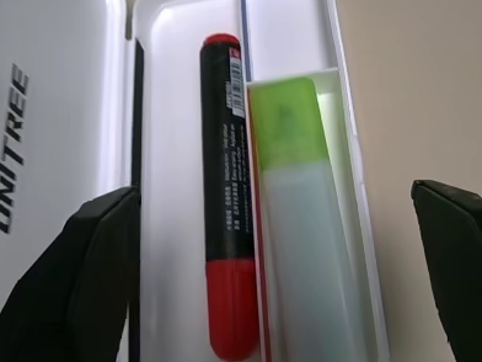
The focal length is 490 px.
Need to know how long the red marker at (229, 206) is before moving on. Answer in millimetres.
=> 124 millimetres
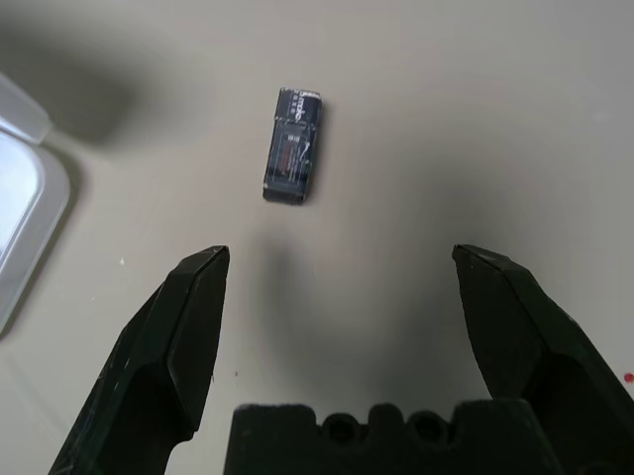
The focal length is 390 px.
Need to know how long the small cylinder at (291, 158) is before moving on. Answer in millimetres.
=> 43 millimetres
